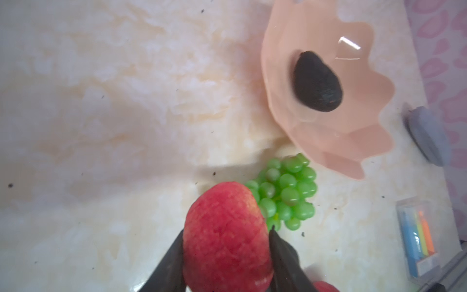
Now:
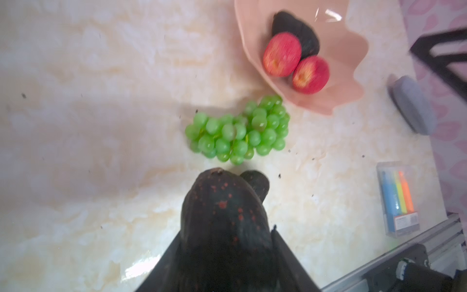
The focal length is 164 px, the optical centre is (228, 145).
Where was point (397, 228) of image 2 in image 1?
[420, 274]
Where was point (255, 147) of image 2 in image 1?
[283, 220]
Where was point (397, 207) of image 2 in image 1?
[419, 250]
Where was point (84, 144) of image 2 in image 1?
[87, 235]
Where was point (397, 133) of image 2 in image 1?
[413, 166]
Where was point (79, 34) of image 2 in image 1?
[78, 98]
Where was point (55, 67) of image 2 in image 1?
[49, 143]
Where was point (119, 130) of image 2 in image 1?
[128, 210]
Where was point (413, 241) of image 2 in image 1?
[433, 281]
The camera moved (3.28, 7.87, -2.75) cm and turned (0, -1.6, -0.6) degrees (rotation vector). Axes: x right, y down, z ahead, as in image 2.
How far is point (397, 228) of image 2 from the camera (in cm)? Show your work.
Match in image 1: (420, 274)
Lens distortion: small, but non-square pixels can throw off triangulation
Estimated depth ~ 33.4 cm
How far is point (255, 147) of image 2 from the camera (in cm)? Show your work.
Match in image 1: (283, 220)
Lens distortion: small, but non-square pixels can throw off triangulation
Estimated depth ~ 21.3 cm
